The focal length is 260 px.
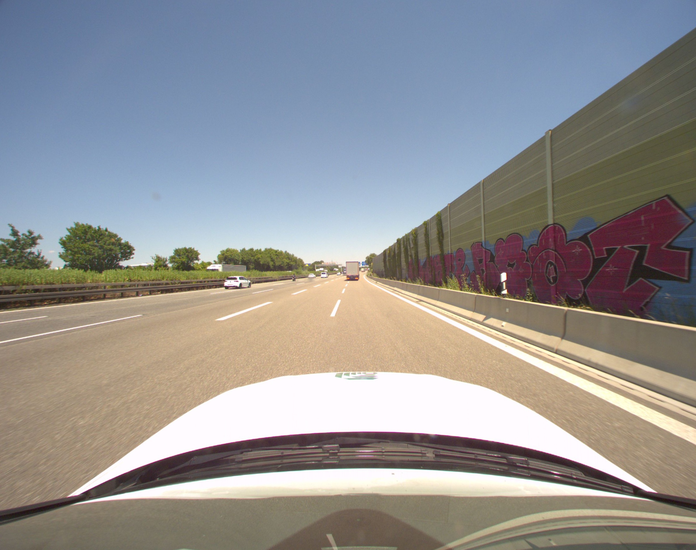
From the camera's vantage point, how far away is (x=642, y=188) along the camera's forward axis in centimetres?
527

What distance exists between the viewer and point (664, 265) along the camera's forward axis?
4.94 metres

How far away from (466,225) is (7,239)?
50.9 metres

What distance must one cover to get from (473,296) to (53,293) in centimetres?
2185

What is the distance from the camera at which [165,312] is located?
449 inches

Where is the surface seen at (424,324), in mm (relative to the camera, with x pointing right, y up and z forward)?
(2114, -1495, 7711)

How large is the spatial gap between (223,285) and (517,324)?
27.2m

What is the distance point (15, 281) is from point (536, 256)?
76.3 ft

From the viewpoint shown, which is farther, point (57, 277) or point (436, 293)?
point (57, 277)

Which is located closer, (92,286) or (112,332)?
(112,332)

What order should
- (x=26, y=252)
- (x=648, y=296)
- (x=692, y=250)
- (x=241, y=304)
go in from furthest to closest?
1. (x=26, y=252)
2. (x=241, y=304)
3. (x=648, y=296)
4. (x=692, y=250)

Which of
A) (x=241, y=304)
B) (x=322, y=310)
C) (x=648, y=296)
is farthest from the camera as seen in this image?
(x=241, y=304)

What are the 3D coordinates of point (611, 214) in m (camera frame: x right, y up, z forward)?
(5.87, 1.33, 5.91)

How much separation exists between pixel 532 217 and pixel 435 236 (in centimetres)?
970

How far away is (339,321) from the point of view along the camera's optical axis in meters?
8.47

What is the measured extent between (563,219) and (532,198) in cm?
150

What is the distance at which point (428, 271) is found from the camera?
794 inches

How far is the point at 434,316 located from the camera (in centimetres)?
922

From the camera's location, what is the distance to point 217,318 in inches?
379

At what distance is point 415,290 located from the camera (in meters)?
16.4

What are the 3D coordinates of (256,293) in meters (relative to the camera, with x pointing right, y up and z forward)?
(-8.26, -1.71, 22.43)

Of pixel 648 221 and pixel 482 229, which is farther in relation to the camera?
pixel 482 229

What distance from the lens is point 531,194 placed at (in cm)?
849
